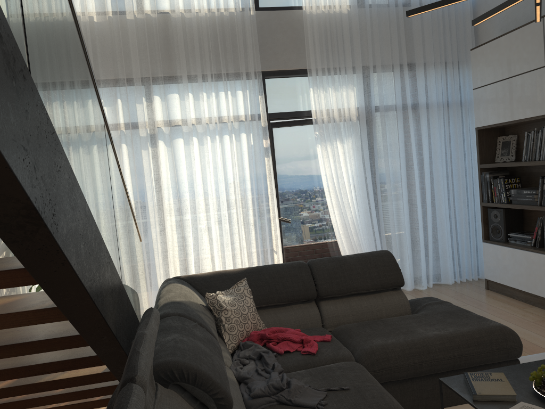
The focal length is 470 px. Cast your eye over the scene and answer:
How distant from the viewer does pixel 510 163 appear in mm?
4411

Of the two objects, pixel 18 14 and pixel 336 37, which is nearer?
pixel 18 14

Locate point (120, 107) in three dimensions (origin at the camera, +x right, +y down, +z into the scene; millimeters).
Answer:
(-1486, -950, 4616)

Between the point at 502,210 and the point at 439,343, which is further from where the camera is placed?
the point at 502,210

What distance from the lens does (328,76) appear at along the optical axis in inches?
192

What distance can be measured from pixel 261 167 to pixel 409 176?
1650mm

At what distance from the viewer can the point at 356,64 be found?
193 inches

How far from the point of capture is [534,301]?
14.1 feet

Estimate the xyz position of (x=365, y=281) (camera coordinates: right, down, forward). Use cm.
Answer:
(65, 54, 330)

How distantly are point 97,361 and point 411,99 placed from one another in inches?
170

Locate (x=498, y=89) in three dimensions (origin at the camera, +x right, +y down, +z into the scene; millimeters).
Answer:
(2126, -1077, 4431)

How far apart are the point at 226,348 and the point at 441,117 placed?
367 centimetres

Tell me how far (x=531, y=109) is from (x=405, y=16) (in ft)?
6.02

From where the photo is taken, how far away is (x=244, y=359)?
8.25 ft

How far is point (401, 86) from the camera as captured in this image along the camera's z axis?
513 centimetres

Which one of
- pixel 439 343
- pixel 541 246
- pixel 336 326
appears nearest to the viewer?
pixel 439 343

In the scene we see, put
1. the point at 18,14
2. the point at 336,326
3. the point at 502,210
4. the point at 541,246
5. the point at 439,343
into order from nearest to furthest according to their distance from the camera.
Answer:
the point at 18,14 < the point at 439,343 < the point at 336,326 < the point at 541,246 < the point at 502,210

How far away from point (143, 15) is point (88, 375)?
11.4ft

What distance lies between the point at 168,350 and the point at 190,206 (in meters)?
2.92

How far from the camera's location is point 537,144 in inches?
166

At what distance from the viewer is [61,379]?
2.27 m

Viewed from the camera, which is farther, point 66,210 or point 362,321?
point 362,321

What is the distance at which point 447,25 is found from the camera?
5.09 m
